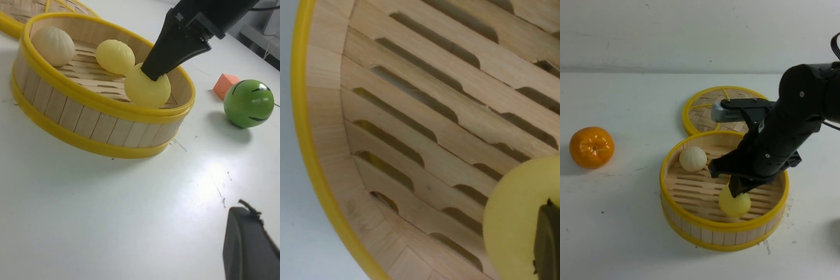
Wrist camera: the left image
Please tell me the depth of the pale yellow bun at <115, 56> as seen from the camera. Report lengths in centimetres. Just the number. 46.7
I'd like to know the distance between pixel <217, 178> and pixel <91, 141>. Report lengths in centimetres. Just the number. 17.5
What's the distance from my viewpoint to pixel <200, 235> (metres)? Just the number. 0.352
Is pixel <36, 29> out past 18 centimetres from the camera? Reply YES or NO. YES
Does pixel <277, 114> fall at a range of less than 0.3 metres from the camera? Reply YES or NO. NO
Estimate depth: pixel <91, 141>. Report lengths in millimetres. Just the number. 372
